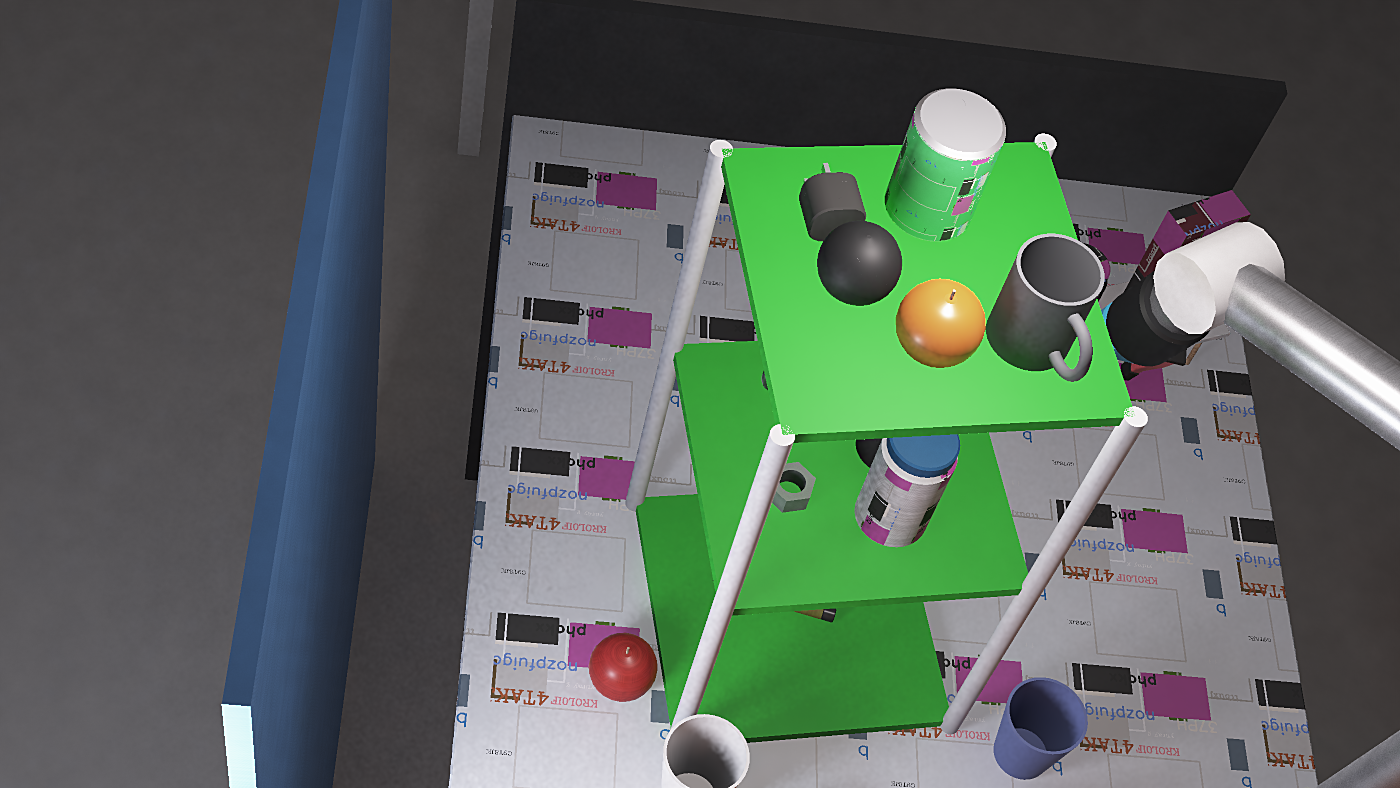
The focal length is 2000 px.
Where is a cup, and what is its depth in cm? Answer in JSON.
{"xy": [1039, 726], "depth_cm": 202.4}
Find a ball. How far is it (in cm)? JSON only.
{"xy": [859, 263], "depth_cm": 152.9}
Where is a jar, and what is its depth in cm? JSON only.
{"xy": [905, 487], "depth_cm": 170.6}
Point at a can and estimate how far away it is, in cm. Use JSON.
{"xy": [944, 164], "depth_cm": 155.0}
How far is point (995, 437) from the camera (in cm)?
224.1
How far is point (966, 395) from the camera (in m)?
1.548
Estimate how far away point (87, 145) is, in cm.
333.4
